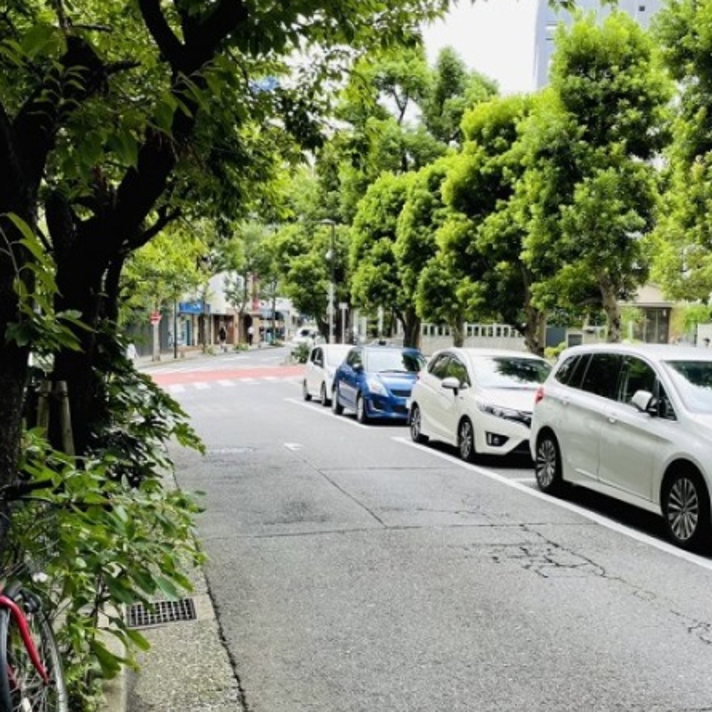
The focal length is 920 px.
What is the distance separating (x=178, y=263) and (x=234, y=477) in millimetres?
7499

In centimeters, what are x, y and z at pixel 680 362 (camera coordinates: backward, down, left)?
(-863, 6, -312)

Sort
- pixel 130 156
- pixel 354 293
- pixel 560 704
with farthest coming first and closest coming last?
pixel 354 293 > pixel 560 704 > pixel 130 156

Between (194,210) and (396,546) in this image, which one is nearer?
(396,546)

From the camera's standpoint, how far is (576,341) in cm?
5523

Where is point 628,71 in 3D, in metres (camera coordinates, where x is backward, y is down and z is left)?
(-16.66, -5.19, -4.97)

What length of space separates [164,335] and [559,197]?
52.4 meters

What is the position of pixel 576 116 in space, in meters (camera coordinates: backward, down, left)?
(-16.95, -4.45, -4.10)

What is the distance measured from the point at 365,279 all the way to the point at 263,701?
31.5 metres

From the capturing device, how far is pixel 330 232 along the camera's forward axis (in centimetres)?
5128

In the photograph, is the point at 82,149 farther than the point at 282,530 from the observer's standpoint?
No

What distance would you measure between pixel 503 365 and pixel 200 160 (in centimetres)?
849

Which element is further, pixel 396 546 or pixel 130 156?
pixel 396 546

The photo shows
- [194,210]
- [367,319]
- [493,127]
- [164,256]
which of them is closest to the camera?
[194,210]

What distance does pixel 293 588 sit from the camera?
6464 millimetres

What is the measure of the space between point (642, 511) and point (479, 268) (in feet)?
50.7

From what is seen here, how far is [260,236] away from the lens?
72.2m

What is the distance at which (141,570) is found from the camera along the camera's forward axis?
3.94 metres

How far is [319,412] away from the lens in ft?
69.6

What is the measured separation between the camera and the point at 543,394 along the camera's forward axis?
1045 centimetres

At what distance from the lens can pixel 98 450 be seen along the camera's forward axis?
710cm

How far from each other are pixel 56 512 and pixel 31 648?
0.60 m

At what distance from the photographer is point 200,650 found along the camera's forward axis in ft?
17.1
